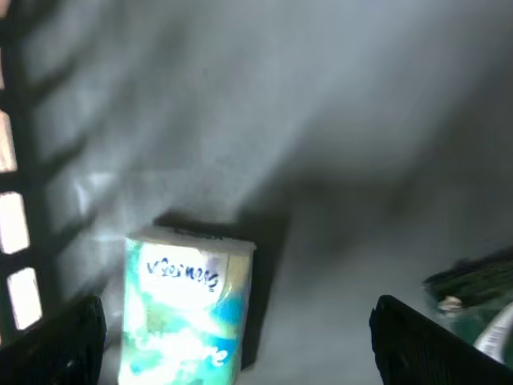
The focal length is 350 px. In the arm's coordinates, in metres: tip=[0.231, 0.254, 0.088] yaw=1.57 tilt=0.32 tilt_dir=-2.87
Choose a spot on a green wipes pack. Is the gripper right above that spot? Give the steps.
Green wipes pack: at (187, 268)
Where the gripper would land: (242, 260)
Error right in the picture ≈ -0.021 m
Error up in the picture ≈ -0.004 m
Picture right, in the arm's axes = (cos(yaw), sin(yaw)) = (cos(1.57), sin(1.57)) = (0.001, 1.000)
Picture up, in the arm's axes = (-sin(yaw), cos(yaw)) = (-1.000, 0.001)
Move = error right × picture right + error up × picture up = -0.021 × (0.001, 1.000) + (-0.004) × (-1.000, 0.001) = (0.004, -0.021) m
Goal = tip + move = (0.231, 0.254) + (0.004, -0.021) = (0.235, 0.233) m
Length of the move = √(0.004² + (-0.021)²) = 0.021 m
Lined up (within 0.02 m)? 0.021 ≥ 0.02, so no
